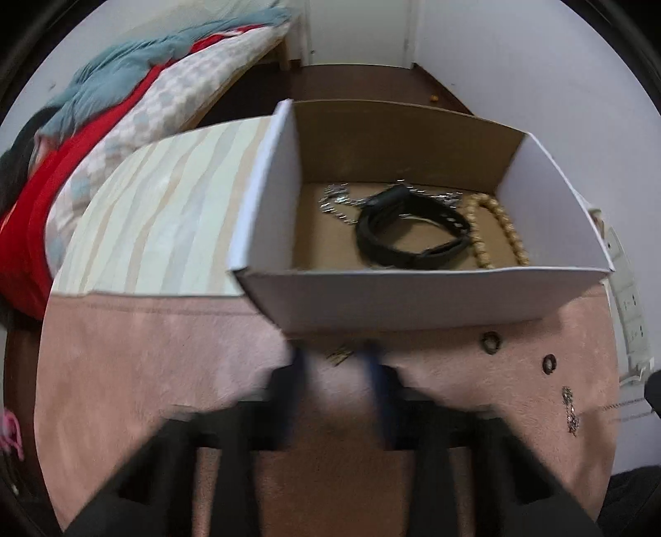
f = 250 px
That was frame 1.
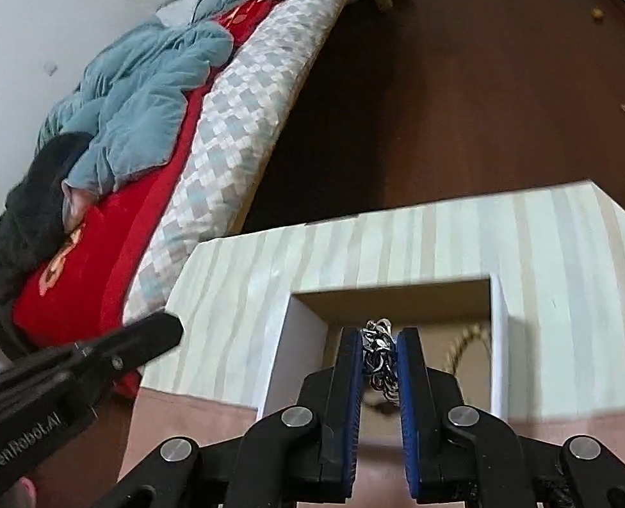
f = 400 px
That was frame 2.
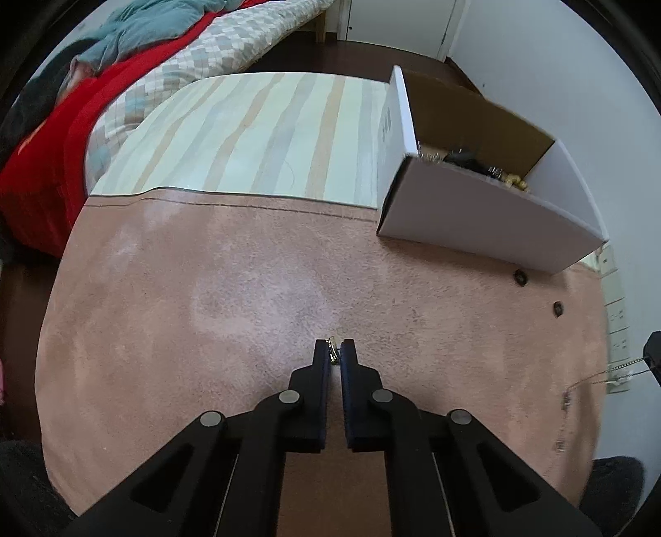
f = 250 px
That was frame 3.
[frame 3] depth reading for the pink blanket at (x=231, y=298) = 14 centimeters.
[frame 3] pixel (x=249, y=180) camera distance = 17 centimeters.
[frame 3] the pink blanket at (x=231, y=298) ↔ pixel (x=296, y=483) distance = 11 centimeters.
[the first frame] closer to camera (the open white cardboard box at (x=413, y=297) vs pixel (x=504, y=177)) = The open white cardboard box at (x=413, y=297).
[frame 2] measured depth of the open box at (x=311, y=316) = 37 centimeters.
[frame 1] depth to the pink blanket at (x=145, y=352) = 13 centimeters.
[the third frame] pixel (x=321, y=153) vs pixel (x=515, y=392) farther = Pixel (x=321, y=153).
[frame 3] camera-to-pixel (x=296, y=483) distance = 11 centimeters.
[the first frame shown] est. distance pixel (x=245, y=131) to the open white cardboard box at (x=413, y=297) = 25 centimeters.
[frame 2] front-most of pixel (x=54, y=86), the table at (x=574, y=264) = The table at (x=574, y=264).
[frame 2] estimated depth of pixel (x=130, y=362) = 15 centimeters.
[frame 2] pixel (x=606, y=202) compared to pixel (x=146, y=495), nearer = Pixel (x=146, y=495).
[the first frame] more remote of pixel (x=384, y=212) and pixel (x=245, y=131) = Pixel (x=245, y=131).
